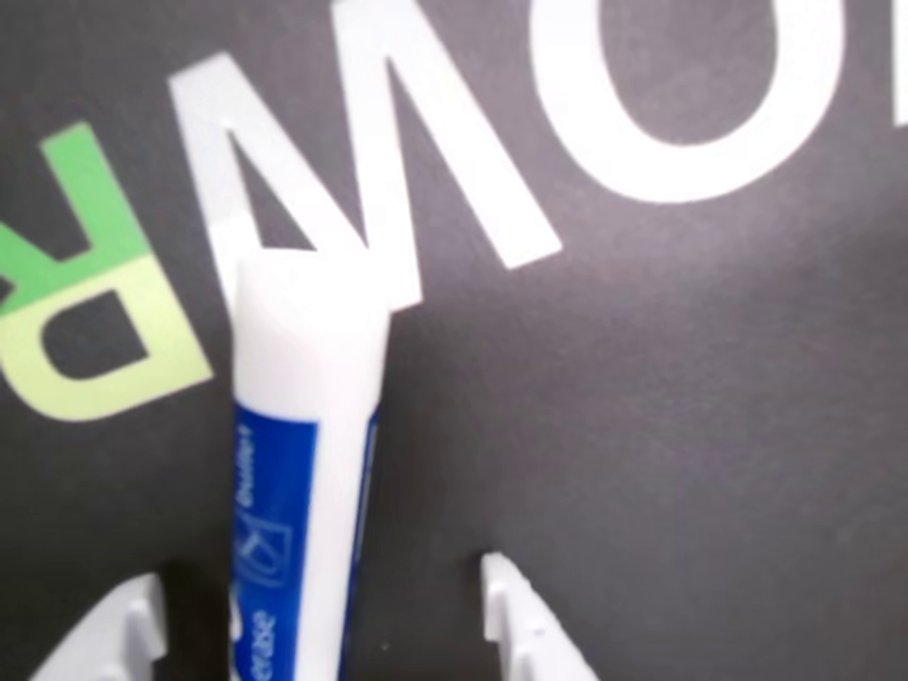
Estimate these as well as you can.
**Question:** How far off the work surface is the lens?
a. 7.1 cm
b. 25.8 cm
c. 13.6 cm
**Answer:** a. 7.1 cm

